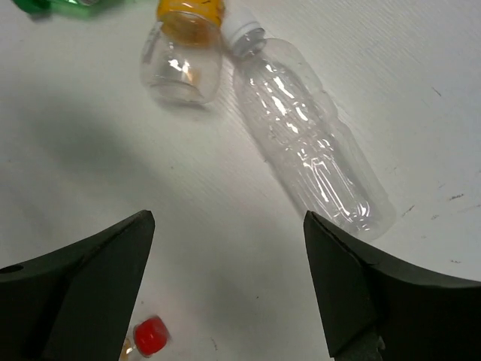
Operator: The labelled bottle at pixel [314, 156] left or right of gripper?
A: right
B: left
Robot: A
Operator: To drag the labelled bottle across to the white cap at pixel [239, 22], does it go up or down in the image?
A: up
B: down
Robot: A
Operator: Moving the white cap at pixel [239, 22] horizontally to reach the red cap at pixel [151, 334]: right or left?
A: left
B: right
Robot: A
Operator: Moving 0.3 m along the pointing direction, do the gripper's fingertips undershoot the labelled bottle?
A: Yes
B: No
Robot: B
